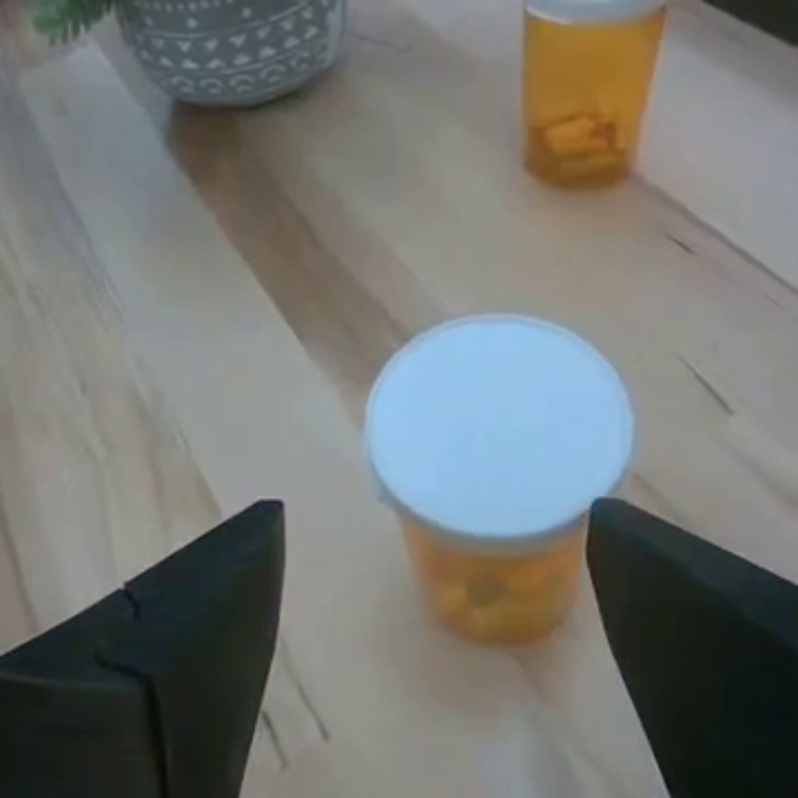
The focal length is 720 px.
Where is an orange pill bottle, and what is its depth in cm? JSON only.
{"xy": [592, 36], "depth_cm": 20.3}
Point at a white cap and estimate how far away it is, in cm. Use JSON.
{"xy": [497, 428], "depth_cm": 11.8}
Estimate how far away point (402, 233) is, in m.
0.246
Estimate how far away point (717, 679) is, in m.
0.074
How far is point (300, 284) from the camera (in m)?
0.238
